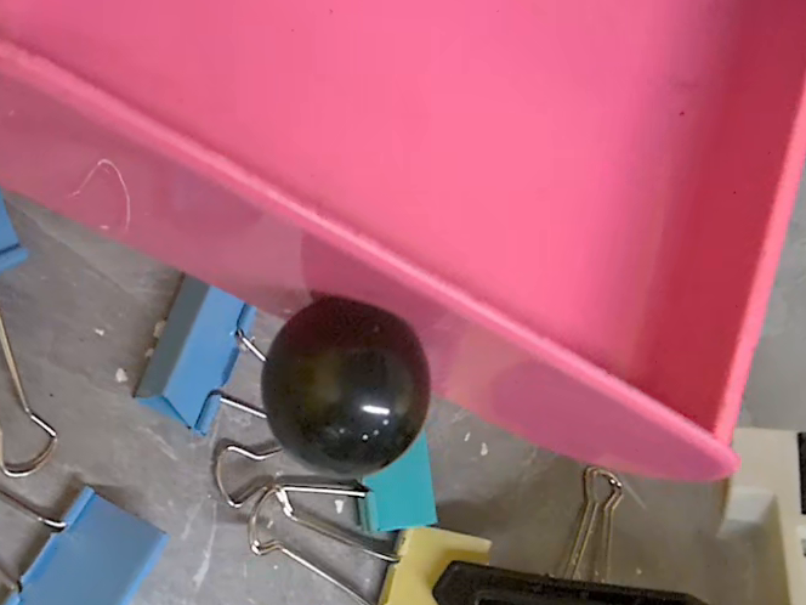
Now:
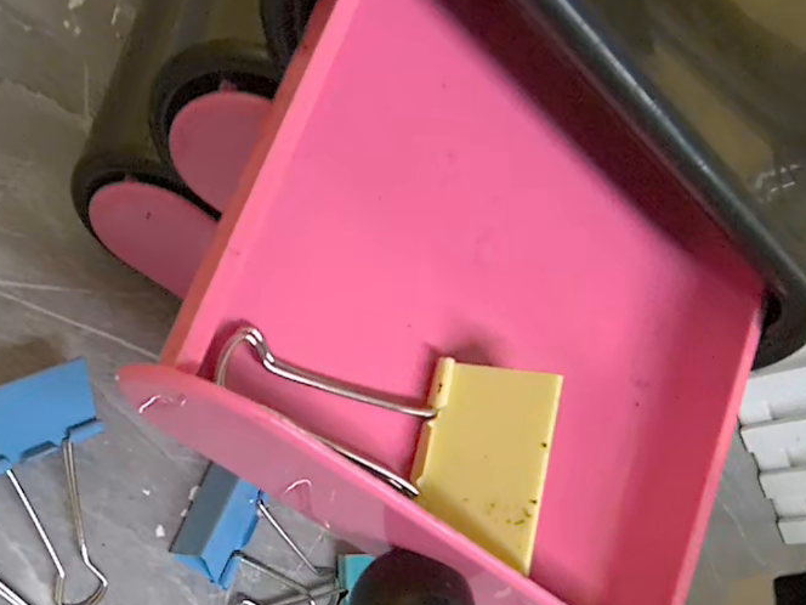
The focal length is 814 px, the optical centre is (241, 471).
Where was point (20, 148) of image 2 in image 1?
out of view
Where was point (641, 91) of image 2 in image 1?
out of view
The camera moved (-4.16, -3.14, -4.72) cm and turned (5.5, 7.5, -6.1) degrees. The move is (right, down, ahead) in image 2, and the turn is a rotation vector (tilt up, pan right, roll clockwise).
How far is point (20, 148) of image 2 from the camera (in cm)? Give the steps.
Same point in image 1: out of view, so can't triangulate
Estimated depth ≈ 29.7 cm
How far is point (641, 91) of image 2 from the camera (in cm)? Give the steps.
Same point in image 1: out of view, so can't triangulate
Estimated depth ≈ 19.3 cm
